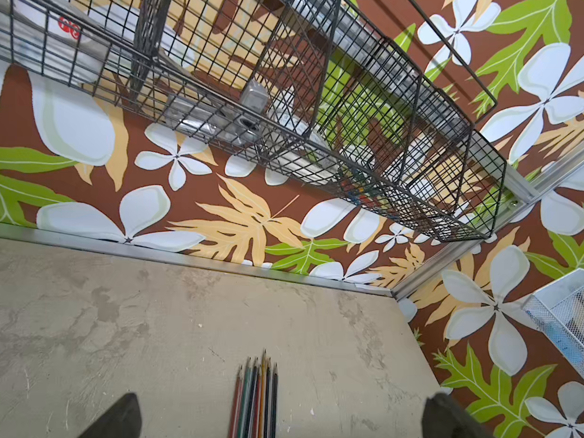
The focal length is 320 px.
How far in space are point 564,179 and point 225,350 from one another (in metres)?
0.77

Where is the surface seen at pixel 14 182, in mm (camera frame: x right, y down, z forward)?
(-333, -41, 373)

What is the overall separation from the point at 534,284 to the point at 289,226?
0.56m

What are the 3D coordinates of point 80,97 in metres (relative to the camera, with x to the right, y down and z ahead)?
(-0.223, -0.118, 0.332)

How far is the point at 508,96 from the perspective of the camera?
50.9 centimetres

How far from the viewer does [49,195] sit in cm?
39.8

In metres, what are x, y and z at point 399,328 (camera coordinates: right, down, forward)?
(0.264, 0.255, 0.777)

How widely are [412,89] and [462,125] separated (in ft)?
0.40

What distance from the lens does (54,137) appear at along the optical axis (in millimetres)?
352

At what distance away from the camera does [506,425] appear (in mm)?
670

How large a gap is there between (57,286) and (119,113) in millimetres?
209

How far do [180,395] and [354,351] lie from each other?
36.2 centimetres

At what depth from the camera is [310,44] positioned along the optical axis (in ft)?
1.14

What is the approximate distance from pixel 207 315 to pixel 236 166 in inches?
8.42

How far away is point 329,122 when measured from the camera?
435 millimetres

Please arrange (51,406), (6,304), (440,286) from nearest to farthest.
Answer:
(51,406) → (6,304) → (440,286)

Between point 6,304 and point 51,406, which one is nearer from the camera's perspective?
point 51,406

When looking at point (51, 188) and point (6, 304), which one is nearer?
point (6, 304)

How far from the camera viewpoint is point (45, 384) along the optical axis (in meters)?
0.31

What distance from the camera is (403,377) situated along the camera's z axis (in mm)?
666

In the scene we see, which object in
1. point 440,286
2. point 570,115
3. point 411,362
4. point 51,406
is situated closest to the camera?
point 51,406

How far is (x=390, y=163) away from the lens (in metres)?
0.53

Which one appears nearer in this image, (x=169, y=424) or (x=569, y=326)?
(x=169, y=424)
